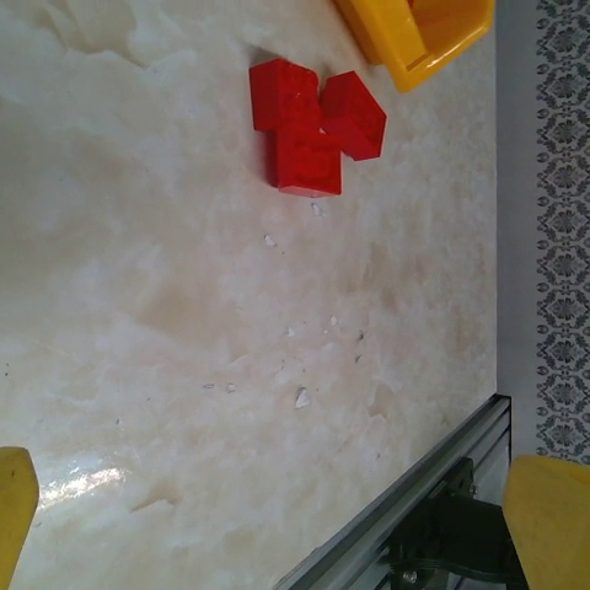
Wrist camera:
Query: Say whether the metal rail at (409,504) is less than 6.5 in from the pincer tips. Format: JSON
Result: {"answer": false}
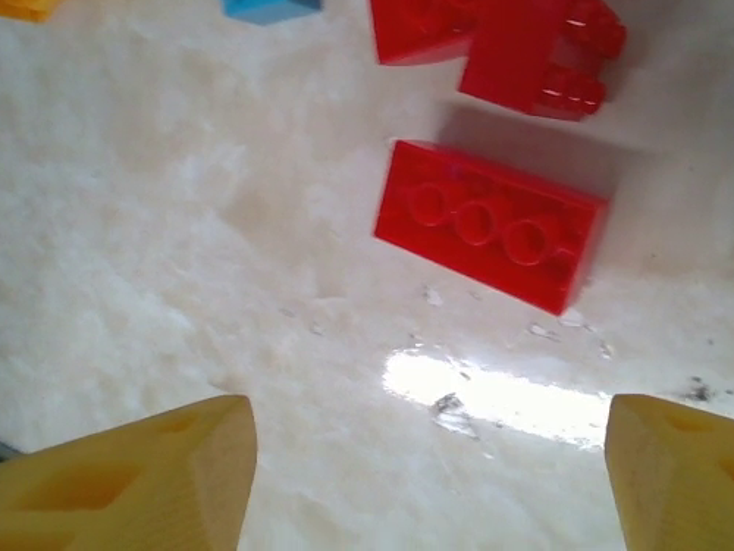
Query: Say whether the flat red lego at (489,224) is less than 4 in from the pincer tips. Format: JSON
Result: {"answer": true}
